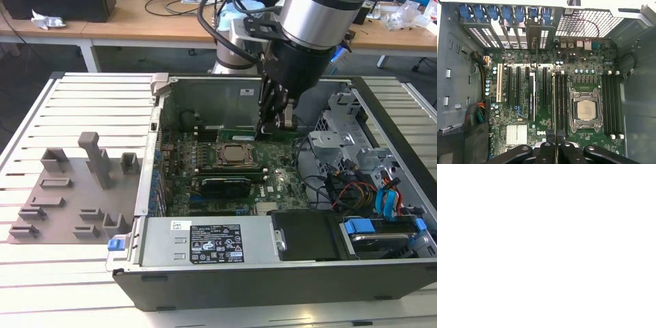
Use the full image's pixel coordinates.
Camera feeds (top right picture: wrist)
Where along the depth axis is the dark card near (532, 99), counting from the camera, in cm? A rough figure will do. 24
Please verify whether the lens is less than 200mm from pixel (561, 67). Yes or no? no
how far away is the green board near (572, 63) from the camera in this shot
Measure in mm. 331
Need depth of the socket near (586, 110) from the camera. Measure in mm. 313
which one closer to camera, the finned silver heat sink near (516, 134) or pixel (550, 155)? pixel (550, 155)
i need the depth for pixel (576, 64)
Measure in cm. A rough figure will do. 33
